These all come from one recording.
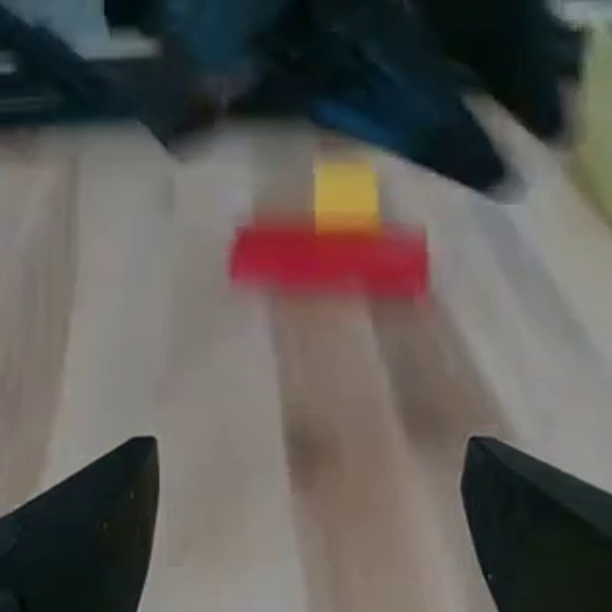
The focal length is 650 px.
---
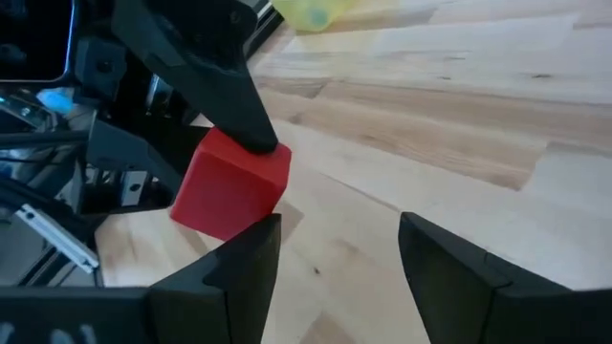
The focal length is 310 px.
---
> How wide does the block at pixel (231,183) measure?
1.2 inches
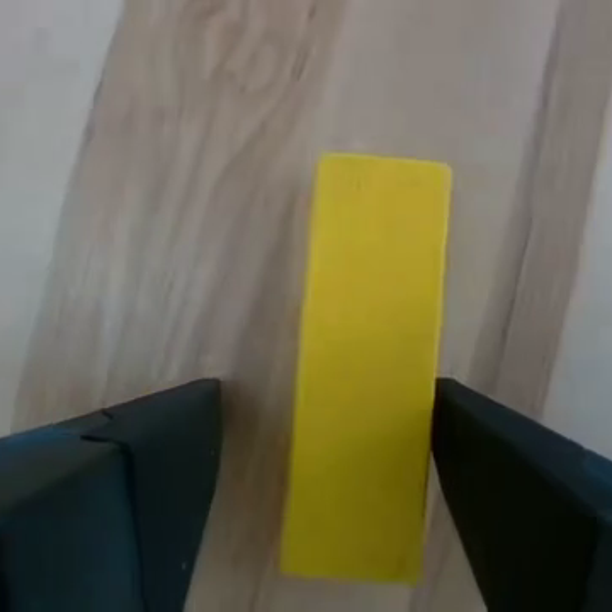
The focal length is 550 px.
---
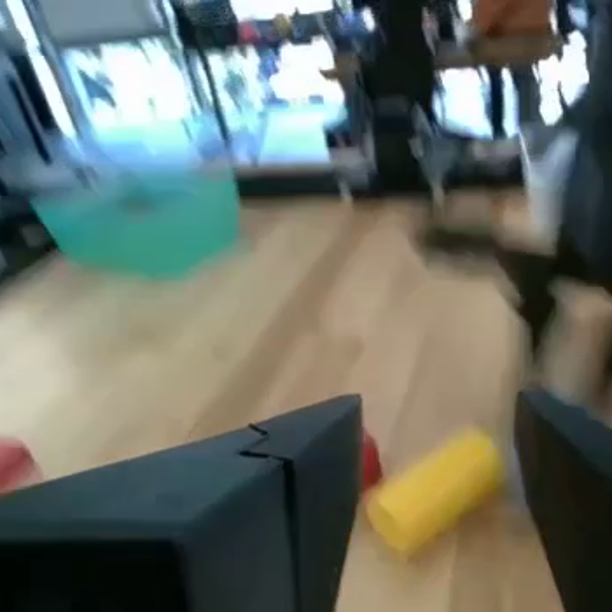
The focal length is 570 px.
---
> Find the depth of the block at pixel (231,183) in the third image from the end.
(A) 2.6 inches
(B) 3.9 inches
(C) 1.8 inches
B
